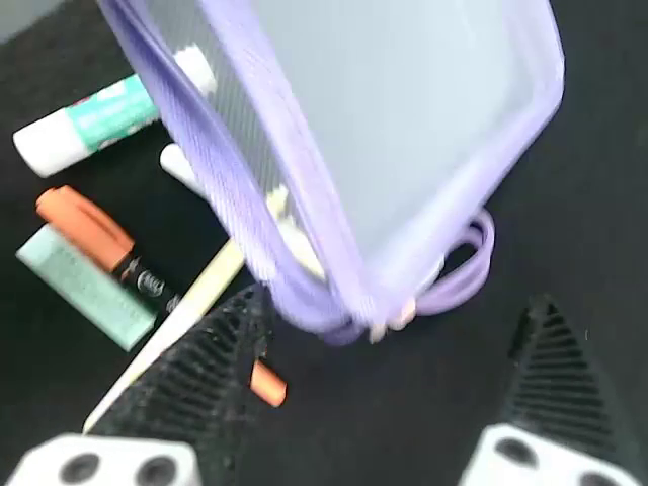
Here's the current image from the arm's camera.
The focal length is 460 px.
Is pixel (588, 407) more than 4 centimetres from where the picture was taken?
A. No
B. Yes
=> B
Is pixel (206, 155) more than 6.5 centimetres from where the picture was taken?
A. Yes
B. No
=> A
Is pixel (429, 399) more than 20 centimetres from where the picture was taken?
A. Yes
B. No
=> A
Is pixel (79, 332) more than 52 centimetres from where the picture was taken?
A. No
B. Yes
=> A
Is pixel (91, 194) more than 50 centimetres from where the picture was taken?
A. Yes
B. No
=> B
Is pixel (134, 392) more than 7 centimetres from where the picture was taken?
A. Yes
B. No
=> A
